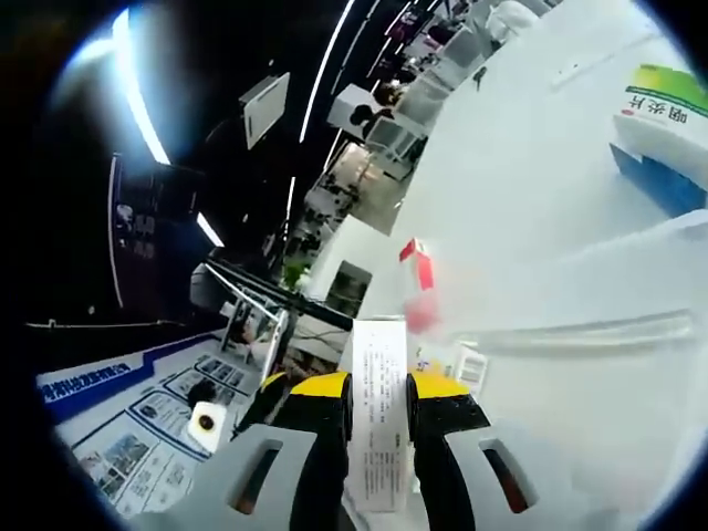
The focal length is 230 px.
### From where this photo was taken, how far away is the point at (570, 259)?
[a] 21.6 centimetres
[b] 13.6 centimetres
b

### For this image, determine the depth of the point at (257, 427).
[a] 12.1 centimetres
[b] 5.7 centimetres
b

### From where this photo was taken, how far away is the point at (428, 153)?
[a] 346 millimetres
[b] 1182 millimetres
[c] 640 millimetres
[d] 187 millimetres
c

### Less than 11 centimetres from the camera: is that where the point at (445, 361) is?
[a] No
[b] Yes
a

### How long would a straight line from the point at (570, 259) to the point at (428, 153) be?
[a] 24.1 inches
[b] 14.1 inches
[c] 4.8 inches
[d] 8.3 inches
a

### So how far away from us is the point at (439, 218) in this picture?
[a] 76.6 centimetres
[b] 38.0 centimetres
b

